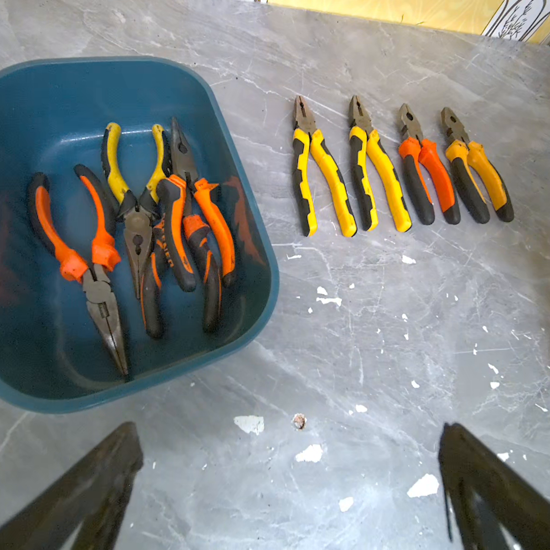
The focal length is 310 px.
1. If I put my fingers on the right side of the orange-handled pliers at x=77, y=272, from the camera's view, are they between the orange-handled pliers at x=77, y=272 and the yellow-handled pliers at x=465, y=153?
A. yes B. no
A
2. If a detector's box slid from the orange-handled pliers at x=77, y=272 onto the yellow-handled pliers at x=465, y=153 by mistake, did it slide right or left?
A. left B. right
B
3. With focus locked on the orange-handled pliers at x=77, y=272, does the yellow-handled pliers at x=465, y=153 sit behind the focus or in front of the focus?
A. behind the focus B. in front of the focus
A
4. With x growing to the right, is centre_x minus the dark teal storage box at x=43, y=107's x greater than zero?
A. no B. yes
B
